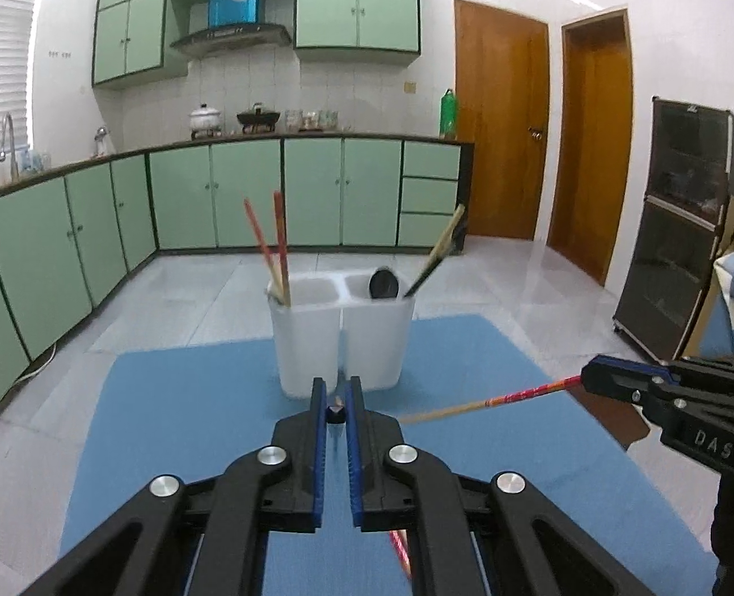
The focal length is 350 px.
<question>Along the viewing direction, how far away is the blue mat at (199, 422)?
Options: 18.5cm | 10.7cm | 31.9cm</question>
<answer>31.9cm</answer>
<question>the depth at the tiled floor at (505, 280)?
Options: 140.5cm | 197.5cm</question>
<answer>197.5cm</answer>
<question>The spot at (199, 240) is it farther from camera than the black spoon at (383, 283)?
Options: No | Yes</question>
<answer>Yes</answer>
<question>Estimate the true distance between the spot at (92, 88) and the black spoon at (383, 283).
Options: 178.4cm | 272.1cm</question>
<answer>272.1cm</answer>
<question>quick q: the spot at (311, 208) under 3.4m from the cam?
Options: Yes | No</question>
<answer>Yes</answer>
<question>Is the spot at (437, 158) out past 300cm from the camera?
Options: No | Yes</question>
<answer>No</answer>
